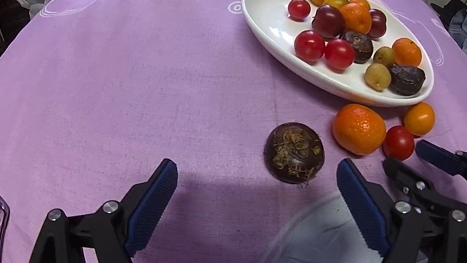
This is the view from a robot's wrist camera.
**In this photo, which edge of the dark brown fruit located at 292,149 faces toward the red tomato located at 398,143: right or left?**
Right

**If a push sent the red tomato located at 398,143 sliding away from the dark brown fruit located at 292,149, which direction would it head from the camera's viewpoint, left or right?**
Right

